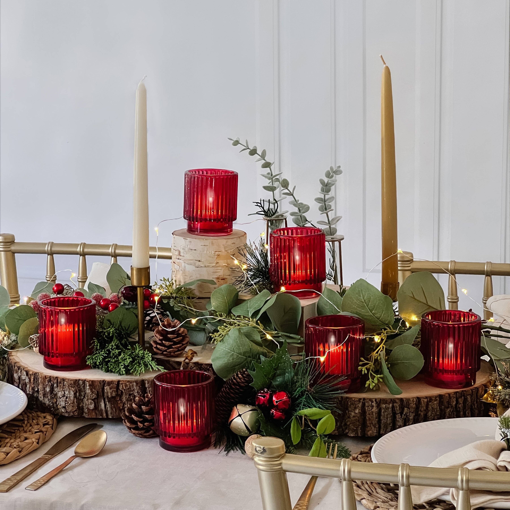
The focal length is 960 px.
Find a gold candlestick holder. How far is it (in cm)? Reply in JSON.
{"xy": [140, 284], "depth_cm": 108.1}
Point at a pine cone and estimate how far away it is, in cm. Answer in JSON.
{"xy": [233, 394], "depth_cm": 103.4}
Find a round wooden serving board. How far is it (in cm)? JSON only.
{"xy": [408, 406], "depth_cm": 103.0}
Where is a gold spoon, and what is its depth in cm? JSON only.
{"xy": [80, 451], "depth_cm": 99.6}
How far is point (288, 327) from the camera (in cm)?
111.8
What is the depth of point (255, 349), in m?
1.053
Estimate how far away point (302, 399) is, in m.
1.000
